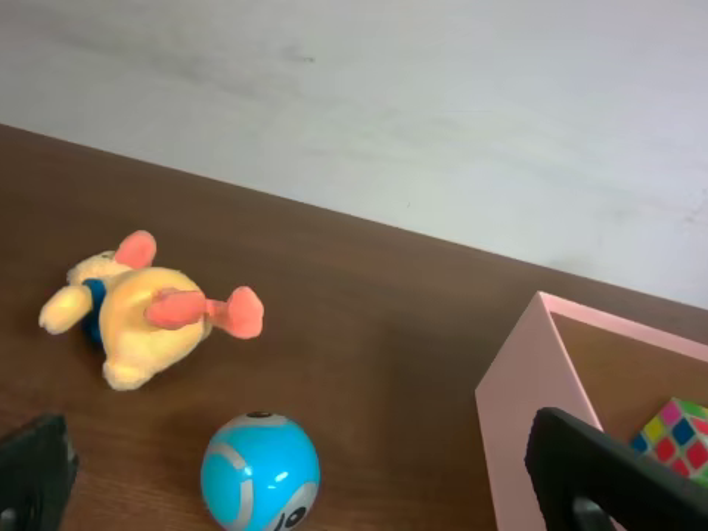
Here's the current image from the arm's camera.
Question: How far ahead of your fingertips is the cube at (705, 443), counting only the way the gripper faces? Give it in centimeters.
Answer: 15.7 centimeters.

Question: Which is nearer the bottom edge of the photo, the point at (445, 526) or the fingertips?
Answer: The point at (445, 526).

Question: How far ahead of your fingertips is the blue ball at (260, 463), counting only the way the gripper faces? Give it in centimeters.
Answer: 8.3 centimeters.

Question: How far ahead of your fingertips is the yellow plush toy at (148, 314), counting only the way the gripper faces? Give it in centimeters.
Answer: 14.6 centimeters.

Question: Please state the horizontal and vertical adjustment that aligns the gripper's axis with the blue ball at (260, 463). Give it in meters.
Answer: Left 0.020 meters and down 0.102 meters.

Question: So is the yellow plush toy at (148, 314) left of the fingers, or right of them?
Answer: Left.

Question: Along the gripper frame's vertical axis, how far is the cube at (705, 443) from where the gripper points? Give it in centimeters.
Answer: Down 16.8 centimeters.

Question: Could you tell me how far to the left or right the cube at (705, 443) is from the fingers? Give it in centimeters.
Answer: Right 26.1 centimeters.

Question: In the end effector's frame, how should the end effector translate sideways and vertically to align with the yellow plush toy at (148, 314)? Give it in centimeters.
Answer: Left 8.4 centimeters and down 6.3 centimeters.

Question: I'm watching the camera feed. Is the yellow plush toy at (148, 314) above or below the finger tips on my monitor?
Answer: Above.

